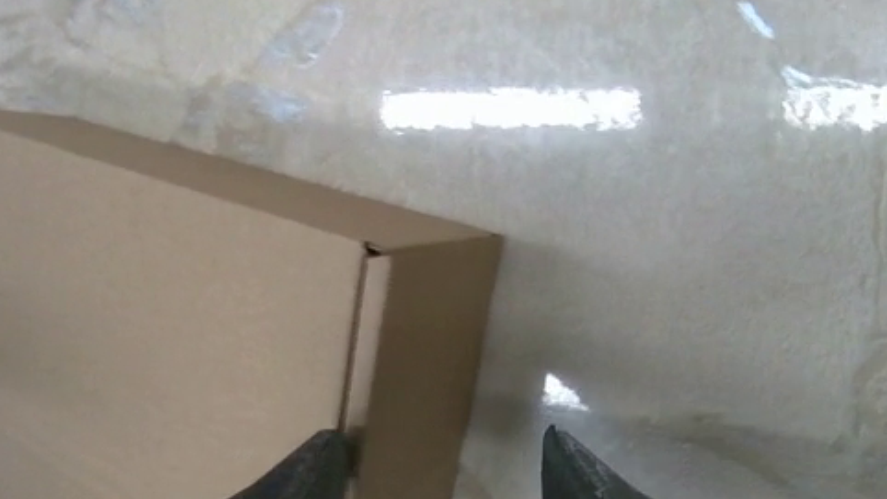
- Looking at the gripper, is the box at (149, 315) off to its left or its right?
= left
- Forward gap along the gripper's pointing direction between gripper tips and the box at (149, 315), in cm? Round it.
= 4
